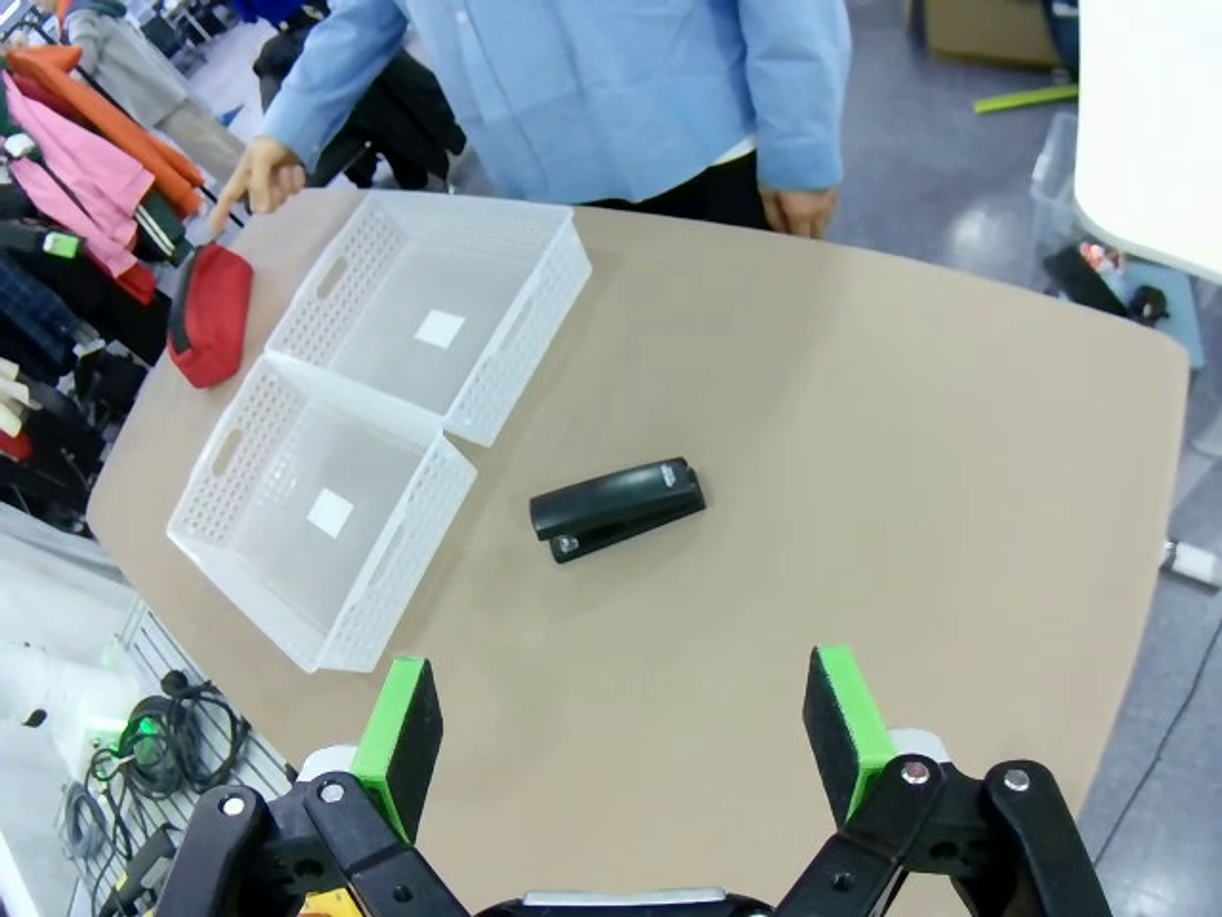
- what depth is the black stapler at
(Unit: centimetres)
- 46.4 centimeters
- Please tell me how long the black stapler is. (Unit: centimetres)
- 11.5 centimeters
